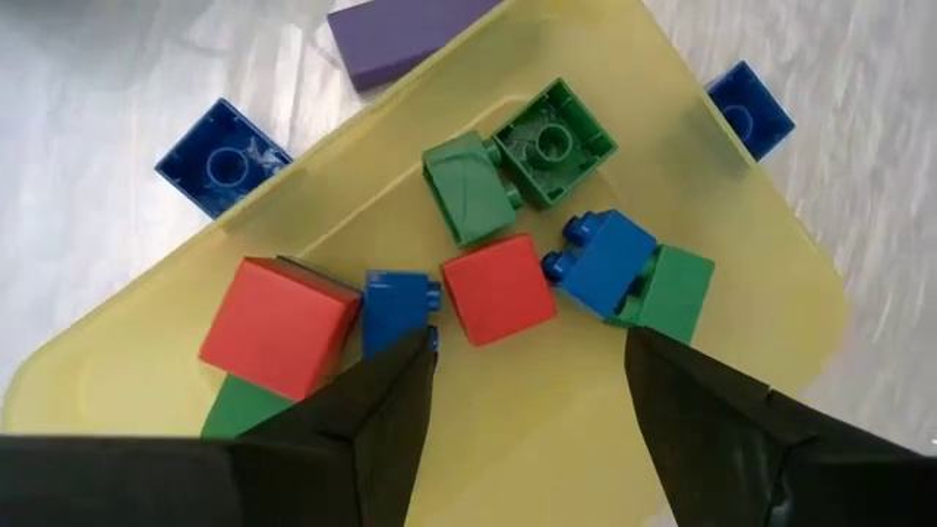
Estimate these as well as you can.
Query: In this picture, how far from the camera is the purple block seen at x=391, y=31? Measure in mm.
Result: 167 mm
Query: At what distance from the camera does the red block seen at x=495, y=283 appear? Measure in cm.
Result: 14.9 cm
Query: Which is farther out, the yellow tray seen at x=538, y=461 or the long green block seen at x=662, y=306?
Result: The yellow tray
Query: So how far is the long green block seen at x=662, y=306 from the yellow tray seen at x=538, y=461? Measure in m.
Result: 0.080 m
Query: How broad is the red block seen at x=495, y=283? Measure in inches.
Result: 1.1 in
